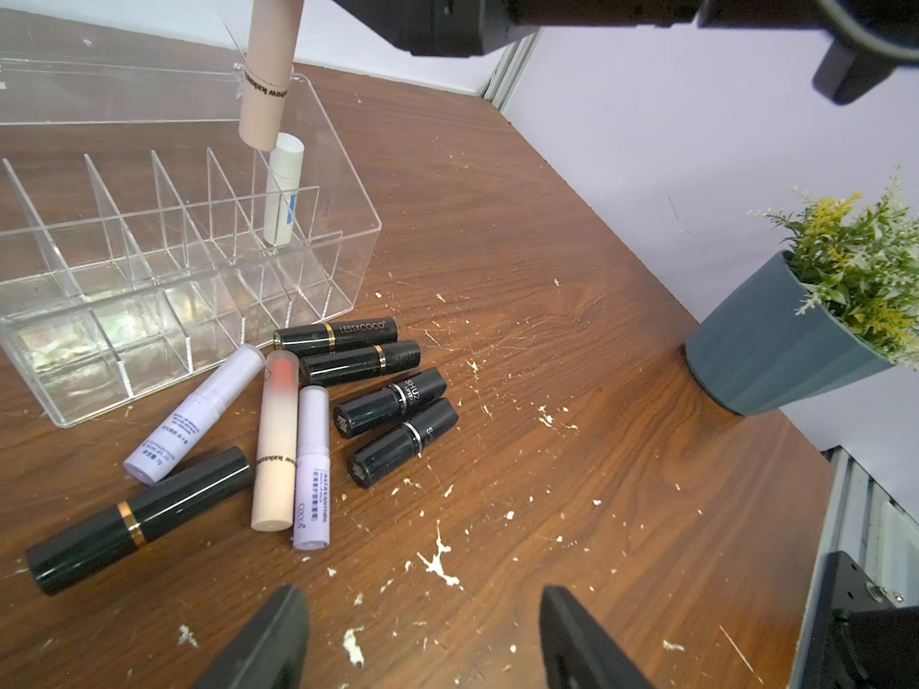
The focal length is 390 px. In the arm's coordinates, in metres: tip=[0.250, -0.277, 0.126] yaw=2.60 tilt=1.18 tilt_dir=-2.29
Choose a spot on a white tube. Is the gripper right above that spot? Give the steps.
White tube: at (182, 429)
Going straight down, the gripper lands at: (324, 645)
Gap right in the picture ~ -0.083 m
Gap up in the picture ~ 0.075 m
Picture right, in the arm's axes = (cos(yaw), sin(yaw)) = (cos(2.60), sin(2.60)) = (-0.857, 0.516)
Picture up, in the arm's axes = (-sin(yaw), cos(yaw)) = (-0.516, -0.857)
Move = gap right * picture right + gap up * picture up = -0.083 * (-0.857, 0.516) + 0.075 * (-0.516, -0.857) = (0.032, -0.107) m
Target = tip + move = (0.250, -0.277) + (0.032, -0.107) = (0.282, -0.384) m
Distance to move = sqrt(0.032**2 + (-0.107)**2) = 0.112 m
Lined up (within 0.02 m)? 0.112 >= 0.02, so no
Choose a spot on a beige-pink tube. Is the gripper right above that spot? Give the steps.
Beige-pink tube: at (263, 104)
Going straight down, the gripper lands at: (324, 645)
Gap right in the picture ~ -0.083 m
Gap up in the picture ~ 0.192 m
Picture right, in the arm's axes = (cos(yaw), sin(yaw)) = (cos(2.60), sin(2.60)) = (-0.857, 0.516)
Picture up, in the arm's axes = (-sin(yaw), cos(yaw)) = (-0.516, -0.857)
Move = gap right * picture right + gap up * picture up = -0.083 * (-0.857, 0.516) + 0.192 * (-0.516, -0.857) = (-0.028, -0.207) m
Target = tip + move = (0.250, -0.277) + (-0.028, -0.207) = (0.222, -0.484) m
Distance to move = sqrt((-0.028)**2 + (-0.207)**2) = 0.209 m
Lined up (within 0.02 m)? 0.209 >= 0.02, so no
